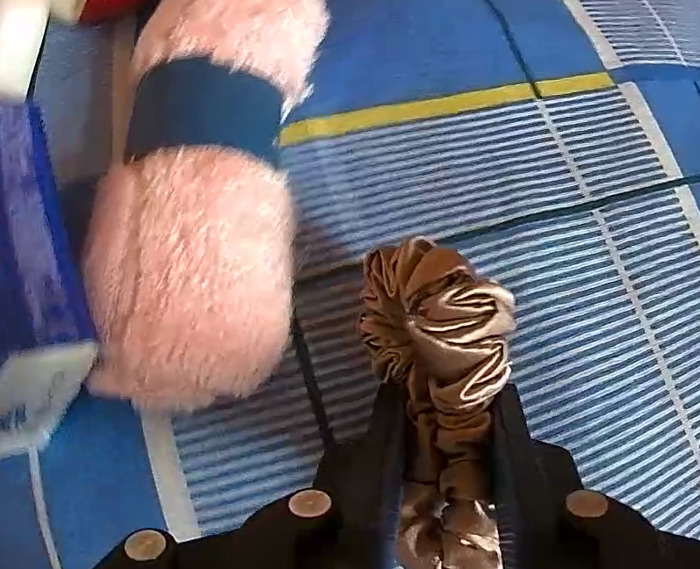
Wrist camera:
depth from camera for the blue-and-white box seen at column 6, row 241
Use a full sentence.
Measured from the camera, the blue-and-white box seen at column 6, row 241 is 95 mm away.

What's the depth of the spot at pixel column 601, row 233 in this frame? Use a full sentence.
Relative to the camera, the spot at pixel column 601, row 233 sits at a depth of 145 mm.

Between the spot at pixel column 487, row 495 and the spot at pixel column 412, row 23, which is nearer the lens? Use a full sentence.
In the comparison between the spot at pixel column 412, row 23 and the spot at pixel column 487, row 495, the closer to the camera is the spot at pixel column 487, row 495.

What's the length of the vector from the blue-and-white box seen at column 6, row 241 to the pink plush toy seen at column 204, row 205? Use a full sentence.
The 3D distance between the blue-and-white box seen at column 6, row 241 and the pink plush toy seen at column 204, row 205 comes to 45 mm.

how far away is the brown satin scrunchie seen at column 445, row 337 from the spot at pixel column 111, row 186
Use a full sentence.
The 3D distance between the spot at pixel column 111, row 186 and the brown satin scrunchie seen at column 445, row 337 comes to 81 mm.

